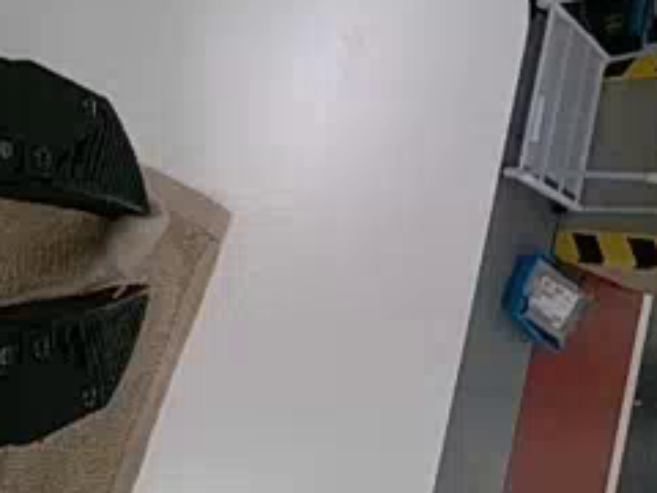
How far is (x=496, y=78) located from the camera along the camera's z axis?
0.416 metres

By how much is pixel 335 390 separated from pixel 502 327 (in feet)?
5.401

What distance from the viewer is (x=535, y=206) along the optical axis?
1926 millimetres

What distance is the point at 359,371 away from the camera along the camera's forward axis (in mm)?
361

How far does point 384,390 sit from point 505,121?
20.9 centimetres

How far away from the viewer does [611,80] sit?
78.05 inches

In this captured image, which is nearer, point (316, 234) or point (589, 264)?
point (316, 234)

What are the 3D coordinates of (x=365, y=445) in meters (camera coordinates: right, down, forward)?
(0.023, 0.124, 0.369)

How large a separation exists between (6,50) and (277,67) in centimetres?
12.5

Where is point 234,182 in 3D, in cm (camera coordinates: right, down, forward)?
(-4.7, -3.2, 29.9)

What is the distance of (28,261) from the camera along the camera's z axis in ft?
0.781

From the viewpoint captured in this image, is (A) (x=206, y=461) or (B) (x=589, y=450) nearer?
(A) (x=206, y=461)

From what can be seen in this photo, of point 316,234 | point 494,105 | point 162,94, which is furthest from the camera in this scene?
point 494,105

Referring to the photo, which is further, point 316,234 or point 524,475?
point 524,475

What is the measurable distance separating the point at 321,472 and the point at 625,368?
2635mm

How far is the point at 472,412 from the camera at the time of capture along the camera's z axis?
6.101ft

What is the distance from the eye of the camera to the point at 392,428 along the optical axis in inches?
15.06

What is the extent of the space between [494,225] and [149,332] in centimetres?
163.3

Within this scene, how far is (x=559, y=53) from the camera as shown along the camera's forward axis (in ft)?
5.988

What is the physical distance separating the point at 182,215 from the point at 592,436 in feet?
8.530

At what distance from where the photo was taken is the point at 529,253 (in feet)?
6.359

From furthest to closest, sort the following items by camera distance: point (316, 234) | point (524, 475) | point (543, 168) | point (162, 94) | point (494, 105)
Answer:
point (524, 475) > point (543, 168) > point (494, 105) > point (316, 234) > point (162, 94)

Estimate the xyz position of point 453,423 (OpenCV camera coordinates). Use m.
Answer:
(0.385, 0.545, 1.808)
